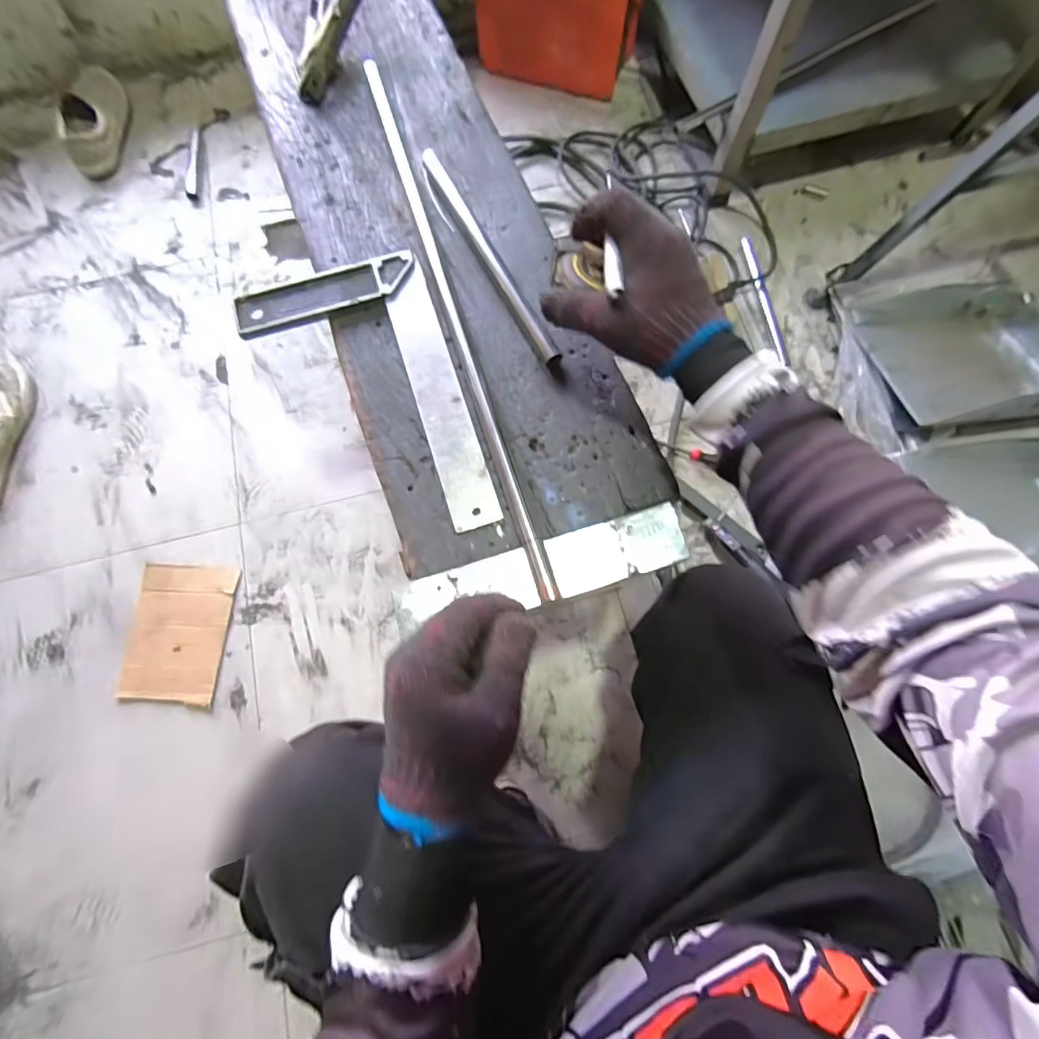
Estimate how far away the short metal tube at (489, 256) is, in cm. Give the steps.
Edges: (422, 158), (558, 375)
Physical span across the line of sight: about 26.0 cm
Apparent span = sqrt((558 - 422)^2 + (375 - 158)^2) = 256 px
Focal length: about 490 px
Depth = focal length * physical span / apparent span = 490 * 26.0 / 256 = 49.8 cm
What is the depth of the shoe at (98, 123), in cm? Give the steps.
Edges: (103, 67), (79, 172)
Physical span across the line of sight: about 23.2 cm
Apparent span = sqrt((103 - 79)^2 + (172 - 67)^2) = 108 px
Depth = focal length * physical span / apparent span = 490 * 23.2 / 108 = 105.3 cm
